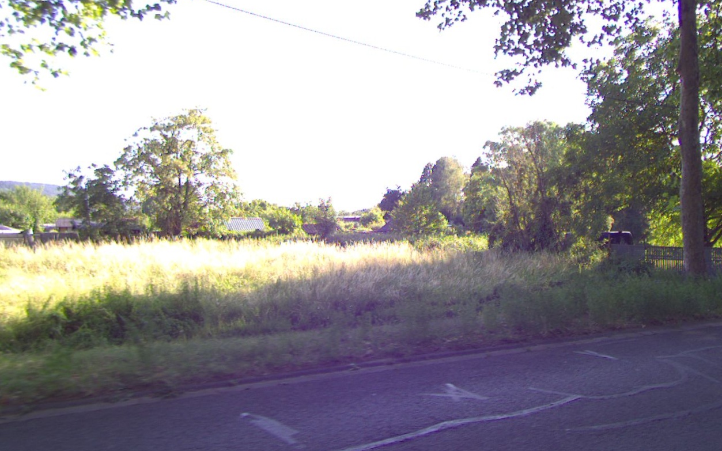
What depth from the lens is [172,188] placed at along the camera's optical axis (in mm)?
46326

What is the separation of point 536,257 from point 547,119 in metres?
42.3

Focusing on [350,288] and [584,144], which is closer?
[350,288]

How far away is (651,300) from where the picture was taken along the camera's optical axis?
850 cm

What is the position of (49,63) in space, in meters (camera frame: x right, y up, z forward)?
(-4.70, 2.35, 8.54)

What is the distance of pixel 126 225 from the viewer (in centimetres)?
4225

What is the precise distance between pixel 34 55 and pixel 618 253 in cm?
2430

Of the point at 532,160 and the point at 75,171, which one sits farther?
the point at 75,171

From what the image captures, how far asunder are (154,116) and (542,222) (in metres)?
32.1

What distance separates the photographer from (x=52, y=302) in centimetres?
1401

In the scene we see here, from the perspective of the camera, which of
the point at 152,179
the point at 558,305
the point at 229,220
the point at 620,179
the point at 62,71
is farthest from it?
the point at 229,220

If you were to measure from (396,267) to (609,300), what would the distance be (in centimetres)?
1286

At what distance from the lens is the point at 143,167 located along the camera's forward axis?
138ft

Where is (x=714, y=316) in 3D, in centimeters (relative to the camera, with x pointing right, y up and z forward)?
(541, -134, 868)

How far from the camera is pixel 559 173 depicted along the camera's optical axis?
30.3 metres

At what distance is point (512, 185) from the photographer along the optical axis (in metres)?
33.0

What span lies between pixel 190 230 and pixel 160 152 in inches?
308

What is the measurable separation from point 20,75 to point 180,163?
114ft

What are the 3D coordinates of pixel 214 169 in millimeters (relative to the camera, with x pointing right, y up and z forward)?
(-11580, 4272, 44658)

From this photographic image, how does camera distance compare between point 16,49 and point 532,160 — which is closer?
point 16,49

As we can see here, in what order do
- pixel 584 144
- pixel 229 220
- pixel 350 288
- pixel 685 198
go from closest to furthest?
pixel 685 198, pixel 350 288, pixel 584 144, pixel 229 220

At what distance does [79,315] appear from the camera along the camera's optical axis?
1226cm

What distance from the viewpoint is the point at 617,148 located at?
28075 millimetres
